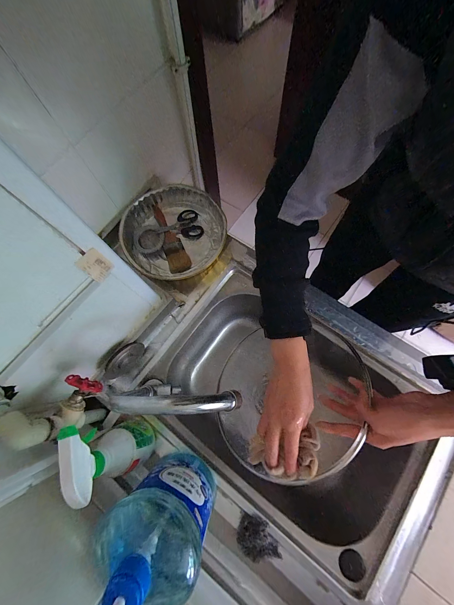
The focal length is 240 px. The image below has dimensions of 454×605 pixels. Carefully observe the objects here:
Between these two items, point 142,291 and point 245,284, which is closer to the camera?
point 142,291

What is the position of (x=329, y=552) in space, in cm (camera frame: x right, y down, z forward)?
(16.8, 40.8, 38.7)

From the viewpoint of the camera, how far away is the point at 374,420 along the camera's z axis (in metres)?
0.307

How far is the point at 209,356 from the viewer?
0.662 meters

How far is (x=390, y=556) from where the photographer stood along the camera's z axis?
0.380m

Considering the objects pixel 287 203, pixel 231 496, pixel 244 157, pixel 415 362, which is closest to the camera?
pixel 287 203

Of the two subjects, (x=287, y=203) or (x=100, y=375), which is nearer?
(x=287, y=203)

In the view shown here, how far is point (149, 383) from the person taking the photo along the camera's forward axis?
487 mm

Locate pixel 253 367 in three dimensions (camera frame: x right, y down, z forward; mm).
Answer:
(74, 180, 657)

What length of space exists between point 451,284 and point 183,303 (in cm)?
49.5

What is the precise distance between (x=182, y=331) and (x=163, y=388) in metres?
0.121

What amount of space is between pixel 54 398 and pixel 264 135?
88.0cm

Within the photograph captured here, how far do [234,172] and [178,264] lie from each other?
0.501m

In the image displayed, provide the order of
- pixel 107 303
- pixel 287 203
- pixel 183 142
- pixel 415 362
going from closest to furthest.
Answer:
pixel 287 203 → pixel 107 303 → pixel 415 362 → pixel 183 142

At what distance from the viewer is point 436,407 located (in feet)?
0.946

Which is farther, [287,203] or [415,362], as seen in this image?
[415,362]

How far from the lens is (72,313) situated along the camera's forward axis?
1.027 ft

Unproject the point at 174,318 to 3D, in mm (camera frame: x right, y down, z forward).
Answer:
(-118, 37, 530)

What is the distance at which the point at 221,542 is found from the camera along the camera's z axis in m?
0.407

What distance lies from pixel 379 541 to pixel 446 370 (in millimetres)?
318

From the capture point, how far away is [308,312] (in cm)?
51.7

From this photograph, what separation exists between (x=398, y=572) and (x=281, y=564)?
179 millimetres

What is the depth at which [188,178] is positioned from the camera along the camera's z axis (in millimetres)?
767
